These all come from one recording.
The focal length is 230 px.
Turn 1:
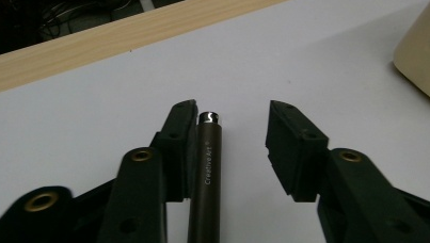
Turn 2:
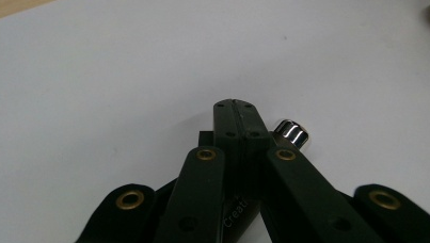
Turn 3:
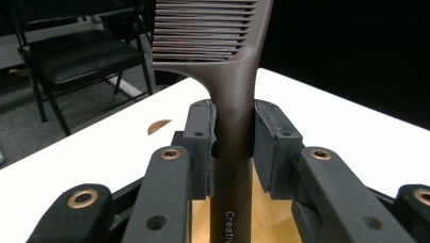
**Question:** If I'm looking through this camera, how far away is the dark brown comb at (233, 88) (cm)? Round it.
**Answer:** 10 centimetres

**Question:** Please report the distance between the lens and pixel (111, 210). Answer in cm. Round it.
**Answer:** 6 centimetres

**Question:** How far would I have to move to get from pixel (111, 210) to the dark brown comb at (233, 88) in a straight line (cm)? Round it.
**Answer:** 6 centimetres

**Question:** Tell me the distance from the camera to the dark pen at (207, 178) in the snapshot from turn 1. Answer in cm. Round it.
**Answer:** 15 centimetres

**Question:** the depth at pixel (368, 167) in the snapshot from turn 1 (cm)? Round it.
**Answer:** 7 centimetres

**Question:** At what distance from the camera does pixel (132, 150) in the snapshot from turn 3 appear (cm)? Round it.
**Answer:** 28 centimetres

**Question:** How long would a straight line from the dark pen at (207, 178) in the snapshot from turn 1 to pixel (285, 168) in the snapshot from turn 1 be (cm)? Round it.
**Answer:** 7 centimetres

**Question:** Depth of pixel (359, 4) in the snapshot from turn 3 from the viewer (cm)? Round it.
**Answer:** 78 centimetres

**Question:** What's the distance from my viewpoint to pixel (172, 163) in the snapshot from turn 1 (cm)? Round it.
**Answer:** 8 centimetres

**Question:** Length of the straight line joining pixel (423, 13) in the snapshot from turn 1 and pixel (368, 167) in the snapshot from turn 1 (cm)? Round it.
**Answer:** 17 centimetres

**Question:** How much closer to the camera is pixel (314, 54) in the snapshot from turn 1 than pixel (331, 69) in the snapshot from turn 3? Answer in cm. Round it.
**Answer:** 72 centimetres

